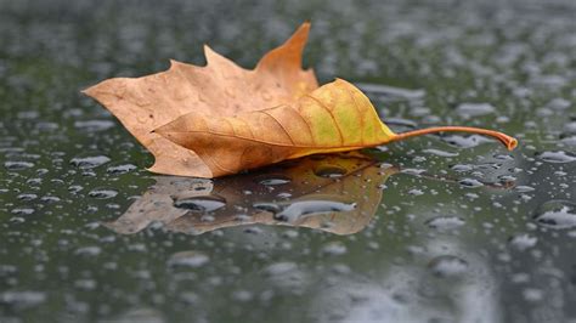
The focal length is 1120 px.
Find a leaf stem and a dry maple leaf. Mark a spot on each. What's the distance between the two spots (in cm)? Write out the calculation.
Leaf stem: at (461, 129), depth ≈ 34.0 cm
Dry maple leaf: at (248, 114), depth ≈ 32.3 cm
Difference in the image plane ≈ 6.4 cm
Depth difference = 34.0 − 32.3 = 1.7 cm
Straight-line distance = √(difference in the image plane² + depth difference²) = √(6.4² + 1.7²) = 6.6 cm
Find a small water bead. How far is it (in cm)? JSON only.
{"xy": [312, 209], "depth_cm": 29.6}
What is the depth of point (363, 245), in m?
0.279
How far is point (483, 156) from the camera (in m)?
0.342
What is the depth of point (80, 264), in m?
0.272
